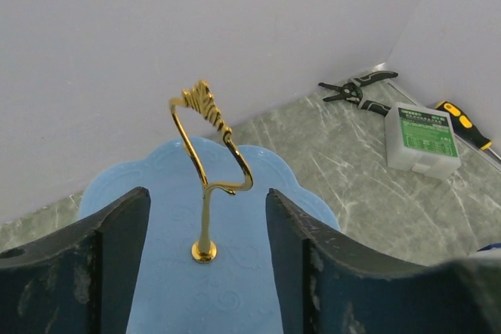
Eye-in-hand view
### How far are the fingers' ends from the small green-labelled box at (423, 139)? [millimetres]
Around 441 millimetres to the small green-labelled box at (423, 139).

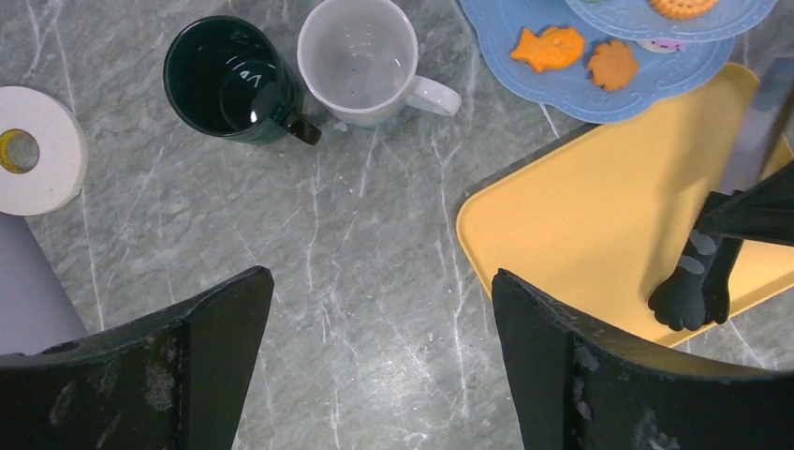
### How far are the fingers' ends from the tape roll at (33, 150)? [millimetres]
Around 429 millimetres to the tape roll at (33, 150).

